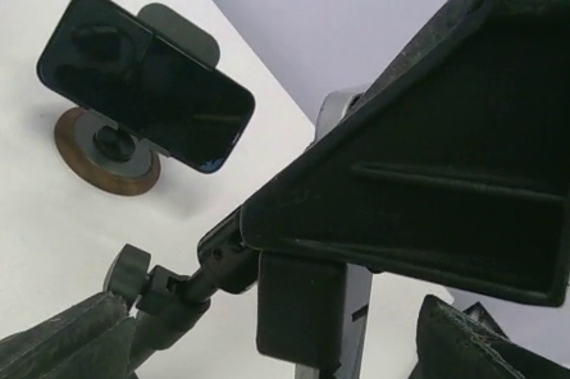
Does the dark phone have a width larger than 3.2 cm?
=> Yes
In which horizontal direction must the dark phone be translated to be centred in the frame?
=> Right
